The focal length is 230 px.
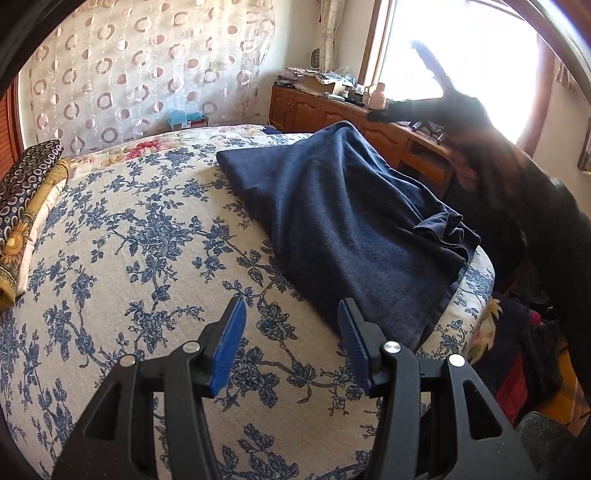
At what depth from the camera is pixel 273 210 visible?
0.734 ft

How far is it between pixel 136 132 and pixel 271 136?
1.754 m

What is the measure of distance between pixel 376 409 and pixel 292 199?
0.210 m

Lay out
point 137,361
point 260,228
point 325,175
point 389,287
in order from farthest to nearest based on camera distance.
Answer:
point 325,175
point 260,228
point 389,287
point 137,361

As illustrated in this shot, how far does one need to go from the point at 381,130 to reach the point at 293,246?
52.77 inches

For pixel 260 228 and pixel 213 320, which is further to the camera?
pixel 260 228

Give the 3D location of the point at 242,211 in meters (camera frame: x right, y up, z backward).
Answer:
(-0.054, 0.036, -0.235)

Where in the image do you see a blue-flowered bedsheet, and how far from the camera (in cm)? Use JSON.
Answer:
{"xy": [140, 251], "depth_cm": 17.4}

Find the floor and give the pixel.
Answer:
(567, 389)

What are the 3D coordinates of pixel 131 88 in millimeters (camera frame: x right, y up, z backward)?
(-1281, 1241, -1112)

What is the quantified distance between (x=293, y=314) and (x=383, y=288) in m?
0.074

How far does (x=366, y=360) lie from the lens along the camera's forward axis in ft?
0.225

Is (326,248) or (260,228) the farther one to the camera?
(260,228)

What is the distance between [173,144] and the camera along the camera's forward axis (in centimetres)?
97.9

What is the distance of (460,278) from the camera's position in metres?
0.206

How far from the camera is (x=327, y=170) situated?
0.260 metres

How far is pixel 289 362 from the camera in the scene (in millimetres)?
132

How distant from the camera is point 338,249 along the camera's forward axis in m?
0.185

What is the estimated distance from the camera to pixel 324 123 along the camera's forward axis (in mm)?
1530

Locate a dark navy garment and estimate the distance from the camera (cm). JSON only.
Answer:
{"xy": [347, 225], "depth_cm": 20.7}
